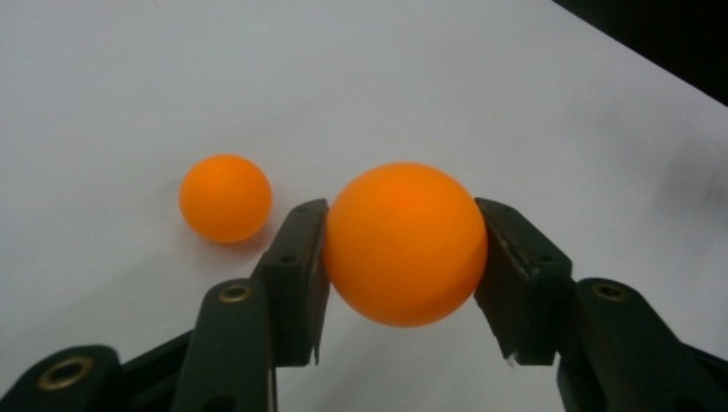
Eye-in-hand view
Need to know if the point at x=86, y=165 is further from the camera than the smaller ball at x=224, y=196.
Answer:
yes
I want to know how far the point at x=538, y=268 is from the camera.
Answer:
around 61 millimetres
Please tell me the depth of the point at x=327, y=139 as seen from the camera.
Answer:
around 229 millimetres
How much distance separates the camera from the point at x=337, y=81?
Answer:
around 262 millimetres
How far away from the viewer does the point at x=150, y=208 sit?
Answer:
around 177 millimetres
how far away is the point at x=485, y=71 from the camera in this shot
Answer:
around 316 millimetres
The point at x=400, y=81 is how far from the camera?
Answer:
around 280 millimetres
